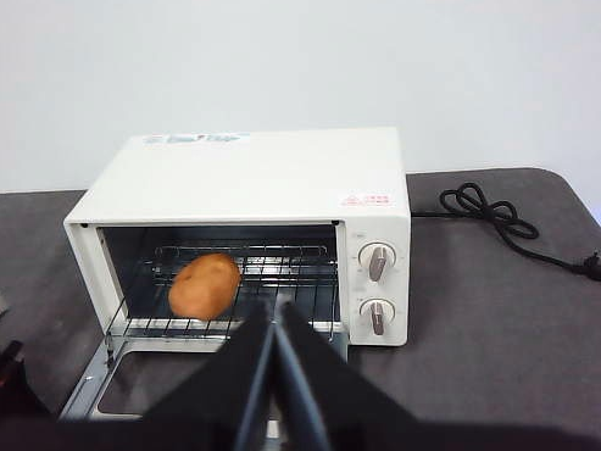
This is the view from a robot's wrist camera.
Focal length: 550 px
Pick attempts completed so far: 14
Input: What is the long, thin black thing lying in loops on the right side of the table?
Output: a power cord
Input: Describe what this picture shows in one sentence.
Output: A white toaster oven with its door open sits on a dark gray table, with a brown potato-like object on the rack inside and the blurry end of a gripper in the foreground.
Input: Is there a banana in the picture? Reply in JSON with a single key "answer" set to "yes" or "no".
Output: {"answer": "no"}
Input: Which lies at the greater depth: point [116, 410] or point [324, 367]?
Output: Point [116, 410].
Input: Do you think point [207, 148] or point [151, 16] is closer to the camera?
Output: Point [207, 148].
Input: i need the depth for point [495, 399]
Roughly is fine. Say it as you would aloud.
Output: Sixty-one centimetres.
Input: Next, the distance between point [324, 367] and the oven @ [259, 172]. Roughly is fine. Say it as you would aloud.
Output: Fifty-four centimetres.
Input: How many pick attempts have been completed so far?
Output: So far, 14 pick attempts have been completed.
